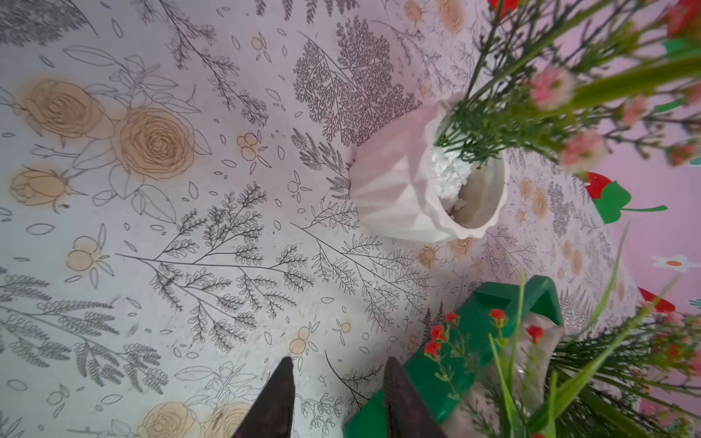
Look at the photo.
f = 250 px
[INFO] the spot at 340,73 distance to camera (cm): 19.9
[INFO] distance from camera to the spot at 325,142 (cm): 19.3
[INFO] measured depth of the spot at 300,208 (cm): 18.5
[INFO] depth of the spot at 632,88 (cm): 6.8
